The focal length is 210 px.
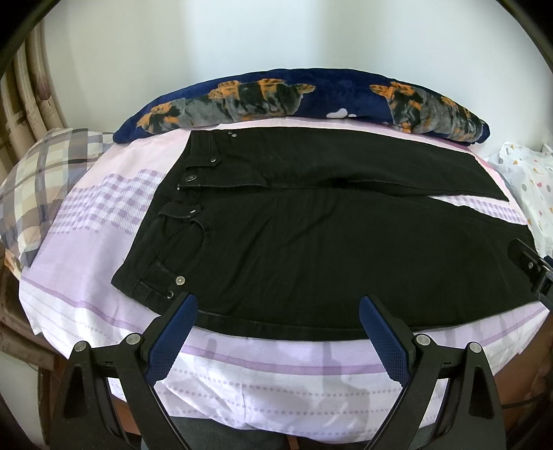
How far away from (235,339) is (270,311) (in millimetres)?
42

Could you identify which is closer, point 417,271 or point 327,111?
point 417,271

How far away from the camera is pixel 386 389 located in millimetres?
134

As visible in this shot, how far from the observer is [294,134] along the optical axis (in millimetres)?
380

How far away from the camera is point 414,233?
0.236 meters

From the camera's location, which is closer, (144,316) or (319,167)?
(144,316)

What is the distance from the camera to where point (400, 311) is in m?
0.177

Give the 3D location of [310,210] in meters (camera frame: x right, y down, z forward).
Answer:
(0.041, -0.028, 0.257)

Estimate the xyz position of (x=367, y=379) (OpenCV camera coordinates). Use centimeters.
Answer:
(8.1, 13.0, 14.3)

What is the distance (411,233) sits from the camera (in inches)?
9.28

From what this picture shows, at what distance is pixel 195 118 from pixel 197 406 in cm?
52.5

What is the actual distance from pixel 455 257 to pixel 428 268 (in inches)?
2.36

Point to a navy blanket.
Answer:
[277, 100]

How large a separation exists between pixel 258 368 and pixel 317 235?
0.152 metres

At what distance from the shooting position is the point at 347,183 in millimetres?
280

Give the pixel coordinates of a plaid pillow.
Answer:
(45,173)

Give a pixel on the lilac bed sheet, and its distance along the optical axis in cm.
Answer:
(277, 374), 15.2 cm

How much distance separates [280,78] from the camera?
0.392 metres

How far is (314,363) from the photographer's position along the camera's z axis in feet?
0.516

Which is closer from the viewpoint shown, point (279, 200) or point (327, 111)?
point (279, 200)
